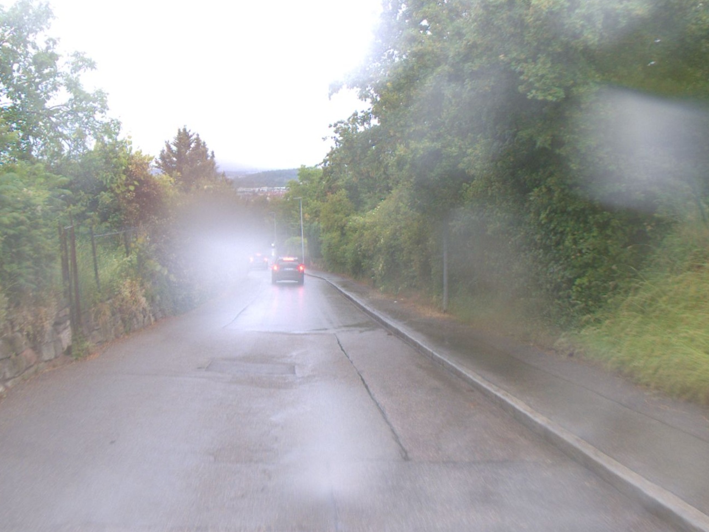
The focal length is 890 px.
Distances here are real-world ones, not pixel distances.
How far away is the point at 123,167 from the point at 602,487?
1701cm

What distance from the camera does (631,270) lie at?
12.7 meters

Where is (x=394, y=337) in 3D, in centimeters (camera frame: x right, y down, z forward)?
(76, 130, 1688)

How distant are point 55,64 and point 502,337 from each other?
12.3 metres

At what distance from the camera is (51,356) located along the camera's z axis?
11584 mm

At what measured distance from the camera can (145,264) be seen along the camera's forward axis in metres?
20.4

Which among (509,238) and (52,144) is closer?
(509,238)

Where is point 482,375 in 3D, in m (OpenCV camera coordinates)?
(1.55, 1.27, 10.84)

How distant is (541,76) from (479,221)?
8.10 metres

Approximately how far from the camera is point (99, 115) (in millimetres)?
20674

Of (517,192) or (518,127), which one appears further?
(517,192)

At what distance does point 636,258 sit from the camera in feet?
42.0

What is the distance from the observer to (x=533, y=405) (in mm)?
8554

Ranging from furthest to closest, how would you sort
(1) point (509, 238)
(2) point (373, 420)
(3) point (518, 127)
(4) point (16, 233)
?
(1) point (509, 238)
(3) point (518, 127)
(4) point (16, 233)
(2) point (373, 420)

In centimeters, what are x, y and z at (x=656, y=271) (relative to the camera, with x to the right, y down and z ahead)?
(371, 7, 1099)

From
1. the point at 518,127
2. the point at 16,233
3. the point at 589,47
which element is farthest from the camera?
the point at 518,127

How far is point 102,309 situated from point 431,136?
8.41 metres

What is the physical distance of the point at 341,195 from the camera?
55951 millimetres

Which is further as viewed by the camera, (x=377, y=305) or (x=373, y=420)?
(x=377, y=305)

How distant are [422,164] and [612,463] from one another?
1484cm

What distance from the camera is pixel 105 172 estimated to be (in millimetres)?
20337

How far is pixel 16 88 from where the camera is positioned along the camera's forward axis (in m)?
20.4

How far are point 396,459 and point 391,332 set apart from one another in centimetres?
1138
